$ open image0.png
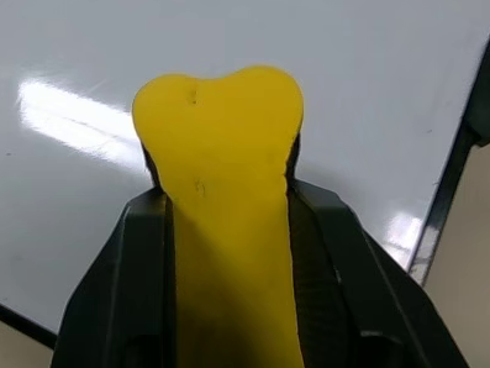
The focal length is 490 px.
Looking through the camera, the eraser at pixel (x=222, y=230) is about 0.095 meters away.
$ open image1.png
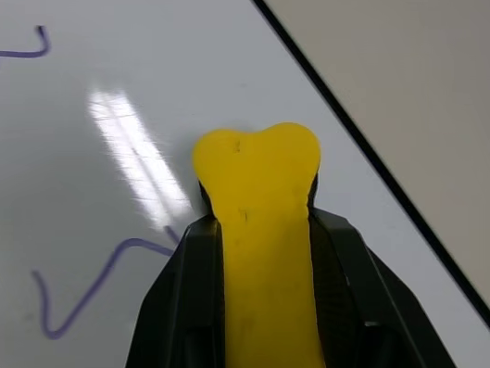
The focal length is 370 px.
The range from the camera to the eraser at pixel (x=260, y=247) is 0.091 meters.
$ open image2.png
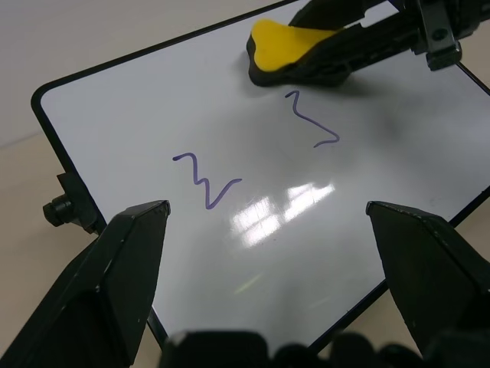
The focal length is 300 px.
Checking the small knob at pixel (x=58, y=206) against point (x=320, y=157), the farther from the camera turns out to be point (x=320, y=157).
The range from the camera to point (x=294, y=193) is 0.169 meters.
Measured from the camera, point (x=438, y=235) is 0.071 meters away.
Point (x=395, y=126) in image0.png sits 0.129 meters from the camera.
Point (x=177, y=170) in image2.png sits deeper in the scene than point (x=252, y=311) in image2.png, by 0.024 meters.
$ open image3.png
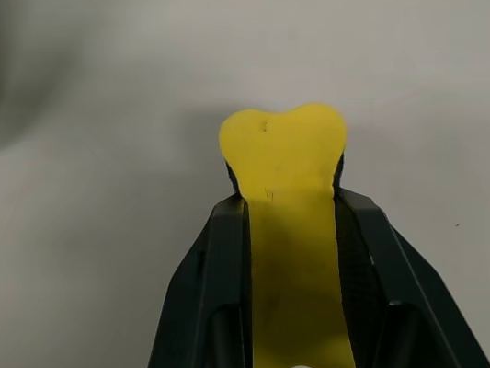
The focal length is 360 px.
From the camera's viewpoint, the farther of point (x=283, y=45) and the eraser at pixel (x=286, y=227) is point (x=283, y=45).
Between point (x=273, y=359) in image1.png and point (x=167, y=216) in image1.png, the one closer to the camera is point (x=273, y=359) in image1.png.
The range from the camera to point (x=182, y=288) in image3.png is 0.066 meters.
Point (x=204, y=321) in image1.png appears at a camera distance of 0.062 meters.
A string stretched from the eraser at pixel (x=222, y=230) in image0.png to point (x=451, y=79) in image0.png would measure 0.076 meters.
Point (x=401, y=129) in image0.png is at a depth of 0.128 meters.
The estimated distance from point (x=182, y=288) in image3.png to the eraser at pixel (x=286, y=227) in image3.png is 0.034 meters.
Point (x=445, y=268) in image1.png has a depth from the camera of 0.112 meters.
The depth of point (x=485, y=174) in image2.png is 0.193 meters.
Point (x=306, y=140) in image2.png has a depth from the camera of 0.186 meters.
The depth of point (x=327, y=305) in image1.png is 0.078 meters.
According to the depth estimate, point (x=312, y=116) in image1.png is 0.122 meters from the camera.
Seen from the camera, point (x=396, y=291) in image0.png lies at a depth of 0.072 meters.
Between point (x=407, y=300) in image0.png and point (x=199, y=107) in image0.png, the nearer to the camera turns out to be point (x=407, y=300) in image0.png.
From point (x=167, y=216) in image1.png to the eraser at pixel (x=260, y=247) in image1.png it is 0.035 meters.
